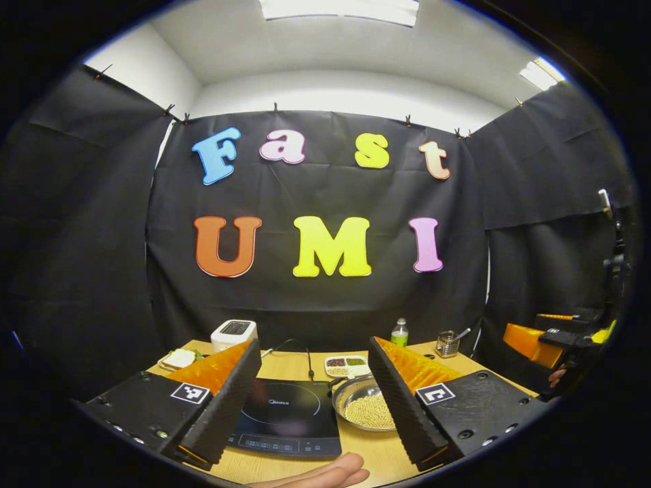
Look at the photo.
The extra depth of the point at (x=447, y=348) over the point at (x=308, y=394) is 182 mm.
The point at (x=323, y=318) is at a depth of 888 mm.
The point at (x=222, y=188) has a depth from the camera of 906 mm.
